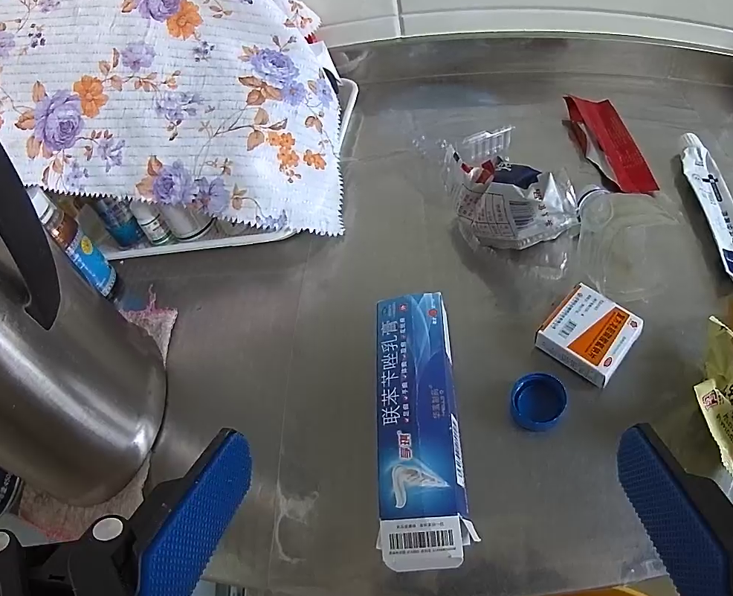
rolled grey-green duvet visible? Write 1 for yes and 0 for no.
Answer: 0
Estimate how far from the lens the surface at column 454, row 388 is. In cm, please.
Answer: 26.1
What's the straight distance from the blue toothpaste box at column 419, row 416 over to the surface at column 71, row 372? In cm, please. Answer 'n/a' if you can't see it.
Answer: 19.6
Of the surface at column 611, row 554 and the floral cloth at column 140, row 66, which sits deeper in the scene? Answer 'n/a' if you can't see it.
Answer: floral cloth at column 140, row 66
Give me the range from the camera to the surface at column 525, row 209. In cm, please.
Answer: 26.3
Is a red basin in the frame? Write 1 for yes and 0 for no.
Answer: 0
